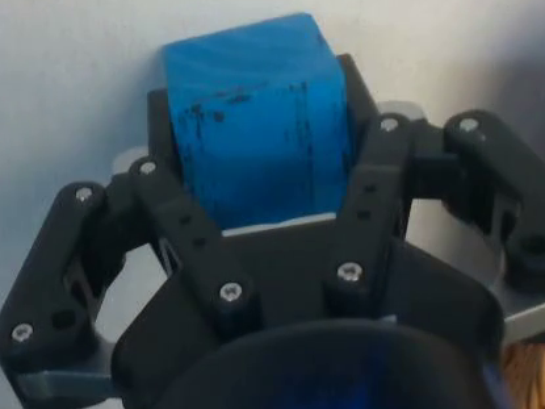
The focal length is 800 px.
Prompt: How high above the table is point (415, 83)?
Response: Roughly 0 in.

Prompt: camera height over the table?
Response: Roughly 10 in.

